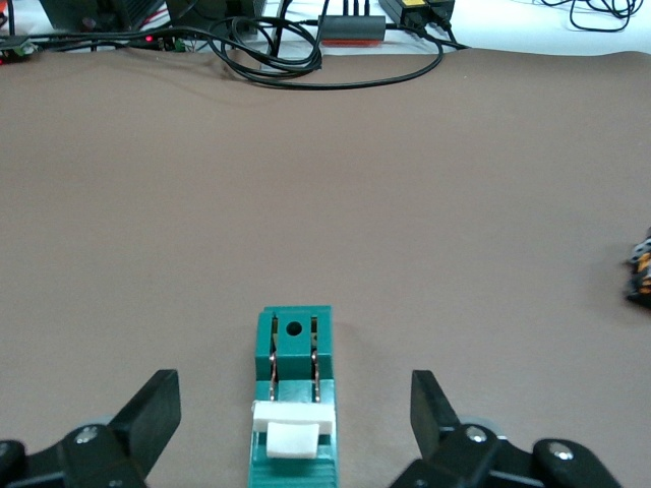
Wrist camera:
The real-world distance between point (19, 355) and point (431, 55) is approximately 542 millimeters.
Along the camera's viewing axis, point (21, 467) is 97 millimeters out.
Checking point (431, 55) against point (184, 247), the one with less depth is point (184, 247).
